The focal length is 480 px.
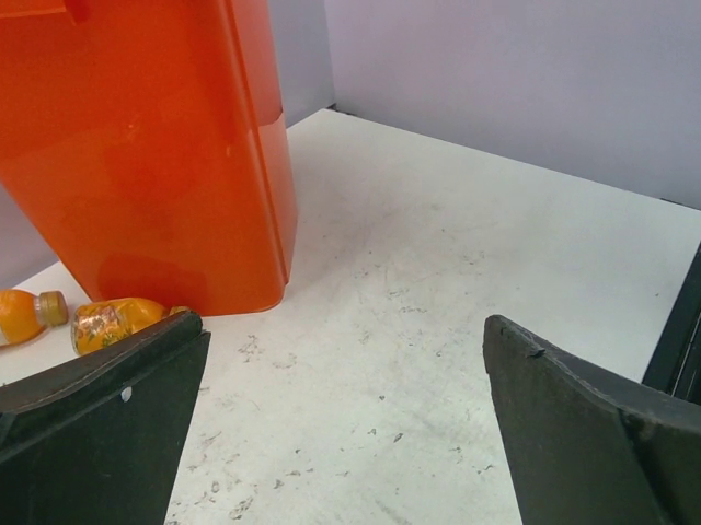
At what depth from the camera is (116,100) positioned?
1.240 feet

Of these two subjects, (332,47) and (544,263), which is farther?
(332,47)

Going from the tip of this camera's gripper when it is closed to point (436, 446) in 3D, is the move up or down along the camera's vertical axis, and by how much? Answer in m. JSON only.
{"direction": "down", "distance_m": 0.146}

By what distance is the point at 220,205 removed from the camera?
457 mm

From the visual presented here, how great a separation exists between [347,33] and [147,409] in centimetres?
91.8

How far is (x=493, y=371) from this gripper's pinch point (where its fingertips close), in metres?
0.048

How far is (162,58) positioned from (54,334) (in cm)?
38.2

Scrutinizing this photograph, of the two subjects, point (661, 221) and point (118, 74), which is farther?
point (661, 221)

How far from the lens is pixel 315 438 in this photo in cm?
43.6

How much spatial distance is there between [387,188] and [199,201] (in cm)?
34.9

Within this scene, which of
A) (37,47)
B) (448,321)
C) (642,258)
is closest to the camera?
(37,47)

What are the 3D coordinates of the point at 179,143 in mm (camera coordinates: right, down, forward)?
(-147, -102, 408)

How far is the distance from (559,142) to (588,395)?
76.2 centimetres

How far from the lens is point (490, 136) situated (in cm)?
82.7

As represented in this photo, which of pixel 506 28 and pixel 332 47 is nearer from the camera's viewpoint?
pixel 506 28

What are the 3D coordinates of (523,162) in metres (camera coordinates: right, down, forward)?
(0.297, -0.172, 0.810)

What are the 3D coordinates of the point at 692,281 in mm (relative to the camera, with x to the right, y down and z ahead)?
(394, 22, 534)

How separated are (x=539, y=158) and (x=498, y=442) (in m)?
0.535

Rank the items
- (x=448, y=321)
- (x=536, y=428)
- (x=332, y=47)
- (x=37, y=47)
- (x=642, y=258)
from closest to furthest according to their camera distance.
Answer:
(x=536, y=428)
(x=37, y=47)
(x=448, y=321)
(x=642, y=258)
(x=332, y=47)

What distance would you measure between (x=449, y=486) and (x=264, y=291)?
28.4 centimetres

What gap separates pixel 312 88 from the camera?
0.954m

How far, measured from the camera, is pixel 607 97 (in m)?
0.672

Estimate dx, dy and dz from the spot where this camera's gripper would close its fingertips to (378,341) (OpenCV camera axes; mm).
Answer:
(33, 67, 364)

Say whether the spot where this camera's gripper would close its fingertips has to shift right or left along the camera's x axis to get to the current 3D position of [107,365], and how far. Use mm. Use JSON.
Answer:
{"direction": "left", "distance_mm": 46}

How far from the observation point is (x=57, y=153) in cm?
41.3

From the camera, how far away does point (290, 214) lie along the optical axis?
63.0 cm

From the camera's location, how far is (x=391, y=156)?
2.638ft
